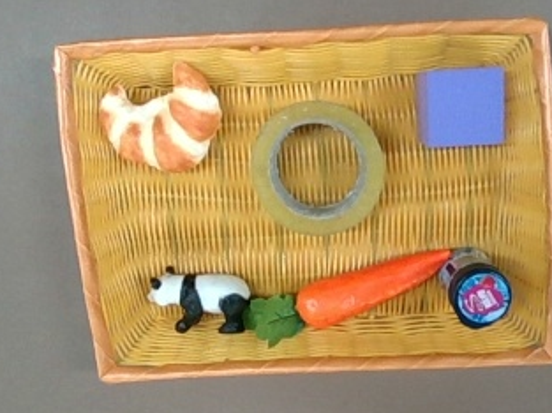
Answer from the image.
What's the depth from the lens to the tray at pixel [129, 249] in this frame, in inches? Around 24.2 inches.
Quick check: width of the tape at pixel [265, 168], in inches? Around 4.3 inches.
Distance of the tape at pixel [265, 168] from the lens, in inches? Around 22.3 inches.
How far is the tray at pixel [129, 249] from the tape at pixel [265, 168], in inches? Around 6.0 inches.
